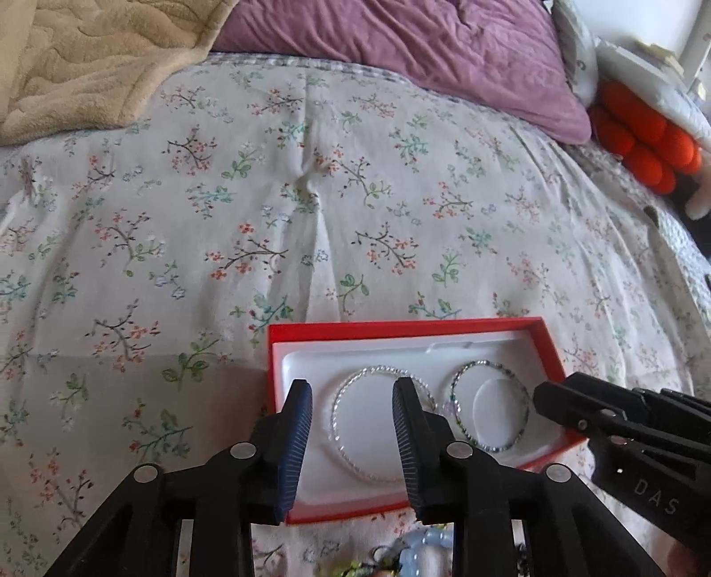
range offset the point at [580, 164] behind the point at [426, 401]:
0.336 metres.
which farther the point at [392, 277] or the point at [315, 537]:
The point at [392, 277].
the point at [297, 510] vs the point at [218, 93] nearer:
The point at [297, 510].
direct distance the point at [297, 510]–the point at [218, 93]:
0.394 metres.
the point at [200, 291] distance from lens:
0.199 metres.
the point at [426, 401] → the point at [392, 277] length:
0.112 metres.
